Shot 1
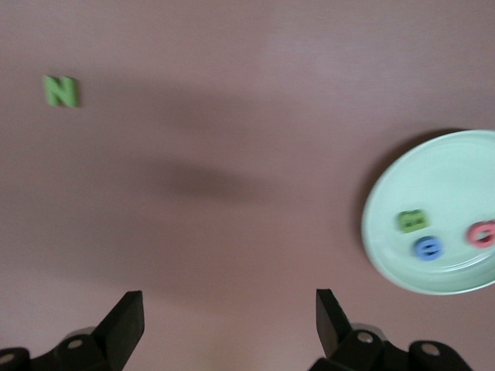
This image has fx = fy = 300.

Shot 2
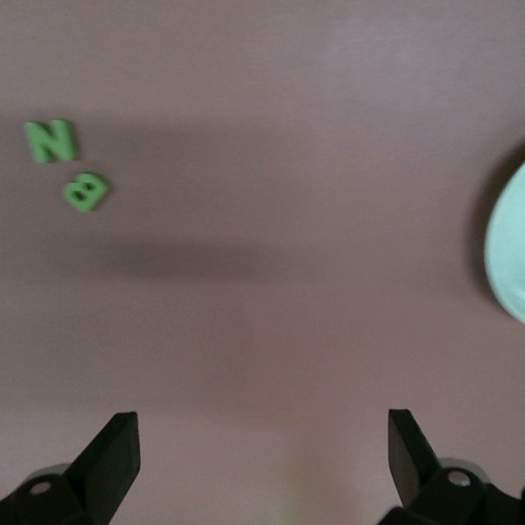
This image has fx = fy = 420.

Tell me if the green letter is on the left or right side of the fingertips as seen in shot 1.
Right
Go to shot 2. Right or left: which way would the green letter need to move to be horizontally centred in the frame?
Right
